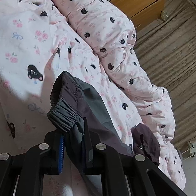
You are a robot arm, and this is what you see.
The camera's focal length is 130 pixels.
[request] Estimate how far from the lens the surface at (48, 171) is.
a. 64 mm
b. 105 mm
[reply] a
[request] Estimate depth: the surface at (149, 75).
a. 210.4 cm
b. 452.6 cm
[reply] a
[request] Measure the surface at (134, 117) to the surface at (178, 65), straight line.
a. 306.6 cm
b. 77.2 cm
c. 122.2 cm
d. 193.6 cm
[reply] d
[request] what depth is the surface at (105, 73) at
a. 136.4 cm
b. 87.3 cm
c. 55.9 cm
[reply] c
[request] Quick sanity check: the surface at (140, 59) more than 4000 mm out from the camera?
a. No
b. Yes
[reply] a
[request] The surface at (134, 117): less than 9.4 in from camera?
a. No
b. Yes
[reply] a
